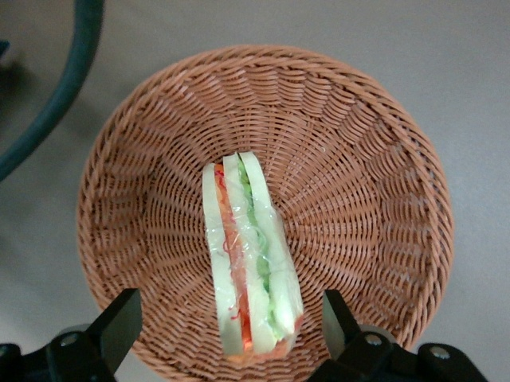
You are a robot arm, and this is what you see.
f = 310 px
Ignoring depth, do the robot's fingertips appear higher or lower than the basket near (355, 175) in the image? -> Lower.
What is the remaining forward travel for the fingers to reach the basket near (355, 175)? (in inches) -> 4.3 inches.
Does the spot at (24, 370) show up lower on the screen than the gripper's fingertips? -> Yes.
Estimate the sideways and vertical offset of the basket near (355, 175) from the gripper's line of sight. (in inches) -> Right 3.8 inches, then up 2.0 inches.
